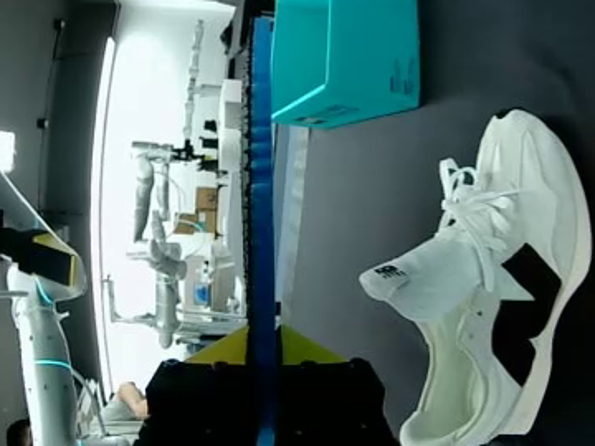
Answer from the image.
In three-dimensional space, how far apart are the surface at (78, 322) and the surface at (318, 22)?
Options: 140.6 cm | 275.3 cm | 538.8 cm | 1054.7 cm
538.8 cm
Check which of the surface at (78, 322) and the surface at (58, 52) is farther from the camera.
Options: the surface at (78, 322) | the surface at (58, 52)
the surface at (78, 322)
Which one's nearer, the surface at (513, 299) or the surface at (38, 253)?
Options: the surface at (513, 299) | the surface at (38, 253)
the surface at (38, 253)
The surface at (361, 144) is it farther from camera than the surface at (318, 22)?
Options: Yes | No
No
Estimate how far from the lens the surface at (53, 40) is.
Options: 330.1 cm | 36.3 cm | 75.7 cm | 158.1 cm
330.1 cm
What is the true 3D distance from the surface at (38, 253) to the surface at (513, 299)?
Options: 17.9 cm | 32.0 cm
32.0 cm
